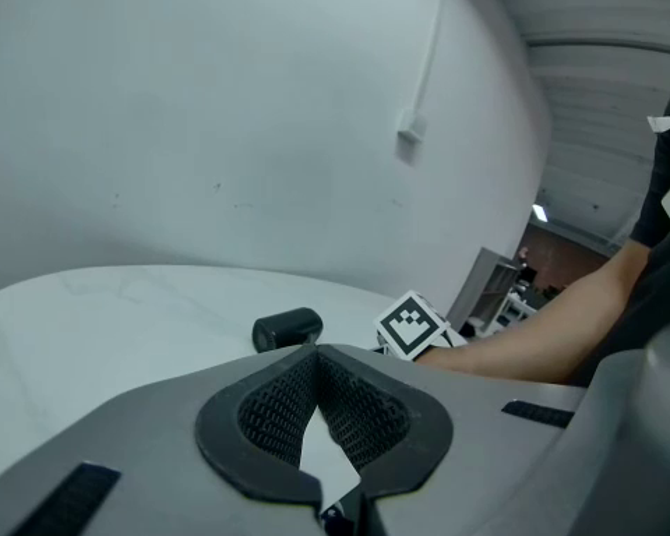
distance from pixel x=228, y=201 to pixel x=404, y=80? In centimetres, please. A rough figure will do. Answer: Straight line: 68 cm.
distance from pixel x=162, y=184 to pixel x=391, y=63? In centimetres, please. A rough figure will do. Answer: Straight line: 76 cm.
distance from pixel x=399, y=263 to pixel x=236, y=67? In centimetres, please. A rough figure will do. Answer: Straight line: 88 cm.
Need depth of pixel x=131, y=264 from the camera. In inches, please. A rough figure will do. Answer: I'd estimate 16 in.
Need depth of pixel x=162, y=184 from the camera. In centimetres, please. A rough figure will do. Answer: Close to 37 cm.
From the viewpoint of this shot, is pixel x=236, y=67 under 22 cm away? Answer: no
